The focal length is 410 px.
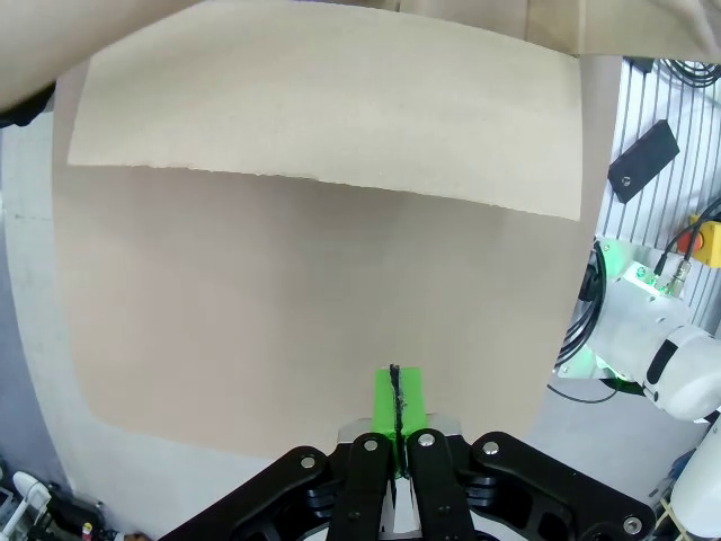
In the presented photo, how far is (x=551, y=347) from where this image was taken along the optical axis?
43.4 centimetres

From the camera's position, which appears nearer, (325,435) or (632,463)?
(325,435)

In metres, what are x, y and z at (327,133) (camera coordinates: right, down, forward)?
(-0.018, -0.082, 0.227)

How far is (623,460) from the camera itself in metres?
1.60

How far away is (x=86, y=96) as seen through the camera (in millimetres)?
218

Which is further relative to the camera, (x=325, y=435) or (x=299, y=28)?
(x=325, y=435)

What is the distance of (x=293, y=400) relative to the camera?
1.465ft

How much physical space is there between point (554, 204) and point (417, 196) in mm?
157

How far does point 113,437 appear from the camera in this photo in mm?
1541

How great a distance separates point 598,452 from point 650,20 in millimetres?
1942

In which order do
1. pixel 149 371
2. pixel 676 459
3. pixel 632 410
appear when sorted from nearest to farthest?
pixel 149 371, pixel 632 410, pixel 676 459

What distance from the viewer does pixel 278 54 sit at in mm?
223

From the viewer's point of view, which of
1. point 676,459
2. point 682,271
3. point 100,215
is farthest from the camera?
point 676,459

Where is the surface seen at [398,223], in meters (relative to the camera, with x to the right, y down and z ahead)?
(0.038, -0.048, 0.382)

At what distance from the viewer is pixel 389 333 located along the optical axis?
0.42 m

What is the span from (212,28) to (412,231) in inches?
9.86

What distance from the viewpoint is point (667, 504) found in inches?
71.16

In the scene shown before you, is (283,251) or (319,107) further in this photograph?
(283,251)

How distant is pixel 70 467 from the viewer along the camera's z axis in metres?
1.63

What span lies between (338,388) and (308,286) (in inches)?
4.90

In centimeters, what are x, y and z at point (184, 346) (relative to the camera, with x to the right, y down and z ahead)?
(-19.3, 8.0, 42.1)

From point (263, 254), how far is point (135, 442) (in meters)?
1.67

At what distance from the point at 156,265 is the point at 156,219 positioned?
0.05 m
